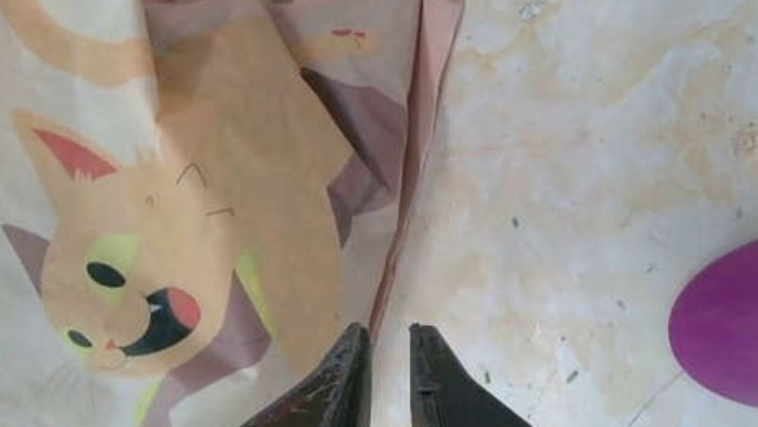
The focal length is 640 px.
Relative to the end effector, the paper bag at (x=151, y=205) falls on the left.
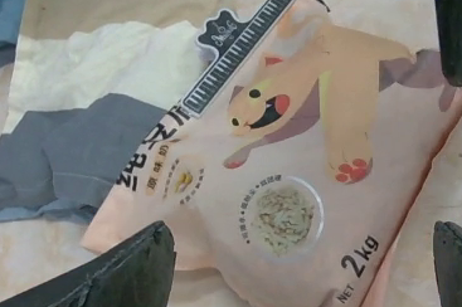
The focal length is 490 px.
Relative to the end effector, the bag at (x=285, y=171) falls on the left.
